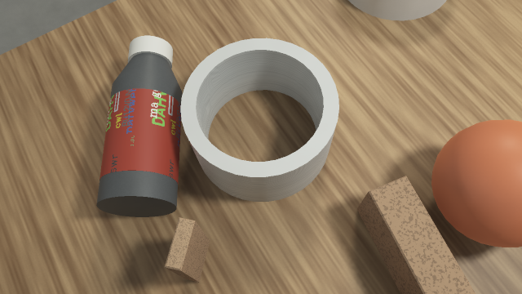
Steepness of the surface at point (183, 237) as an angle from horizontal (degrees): 1
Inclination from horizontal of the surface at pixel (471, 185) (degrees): 50
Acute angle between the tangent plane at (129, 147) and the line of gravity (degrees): 89
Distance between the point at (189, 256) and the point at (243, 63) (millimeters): 128
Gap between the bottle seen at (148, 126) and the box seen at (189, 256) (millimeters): 17
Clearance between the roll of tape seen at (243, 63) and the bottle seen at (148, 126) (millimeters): 6
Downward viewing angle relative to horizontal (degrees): 66
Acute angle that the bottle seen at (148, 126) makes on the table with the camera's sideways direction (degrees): 88
